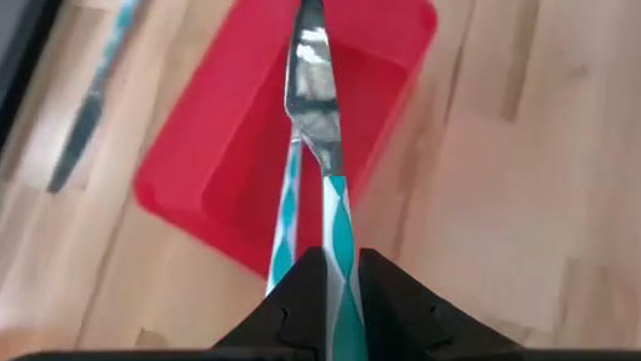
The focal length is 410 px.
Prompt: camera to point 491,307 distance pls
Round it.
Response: 10 in

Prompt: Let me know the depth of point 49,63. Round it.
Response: 14 in

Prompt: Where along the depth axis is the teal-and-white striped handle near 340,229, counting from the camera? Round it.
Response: 4 in

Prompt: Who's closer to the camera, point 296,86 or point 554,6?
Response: point 296,86

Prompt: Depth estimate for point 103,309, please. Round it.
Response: 12 in

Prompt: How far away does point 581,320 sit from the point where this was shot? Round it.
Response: 10 in

